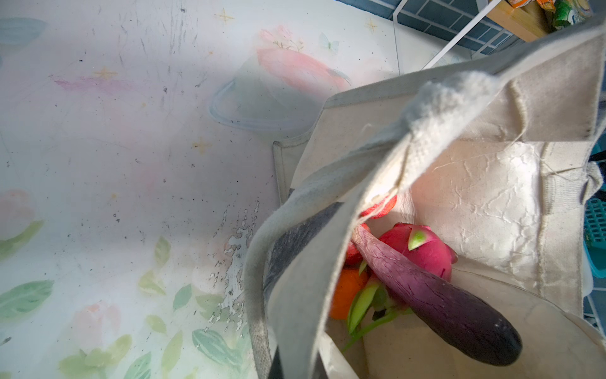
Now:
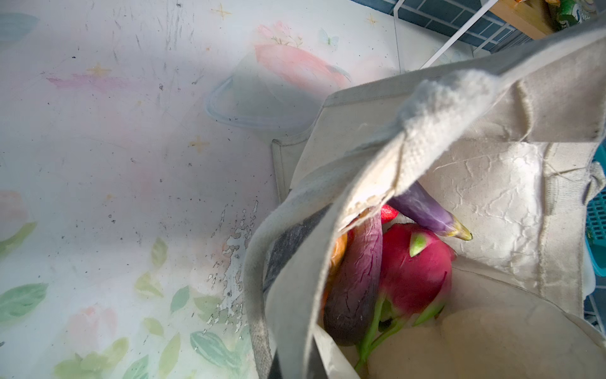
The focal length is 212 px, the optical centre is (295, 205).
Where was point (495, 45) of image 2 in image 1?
[493, 49]
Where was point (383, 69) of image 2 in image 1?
[383, 73]
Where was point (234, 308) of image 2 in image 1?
[236, 306]
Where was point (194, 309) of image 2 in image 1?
[196, 308]
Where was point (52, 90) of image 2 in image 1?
[60, 93]
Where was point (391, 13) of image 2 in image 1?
[390, 18]
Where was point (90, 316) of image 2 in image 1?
[94, 313]
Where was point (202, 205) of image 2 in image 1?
[205, 205]
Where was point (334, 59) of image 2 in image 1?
[334, 63]
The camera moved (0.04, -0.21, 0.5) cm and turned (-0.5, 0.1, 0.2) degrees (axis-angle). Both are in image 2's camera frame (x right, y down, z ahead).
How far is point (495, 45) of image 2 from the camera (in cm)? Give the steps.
In image 1: (493, 49)
Lens distortion: small, but non-square pixels can throw off triangulation
Depth: about 64.9 cm
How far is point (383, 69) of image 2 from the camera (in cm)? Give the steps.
In image 1: (383, 73)
Lens distortion: small, but non-square pixels can throw off triangulation
Depth: about 45.8 cm
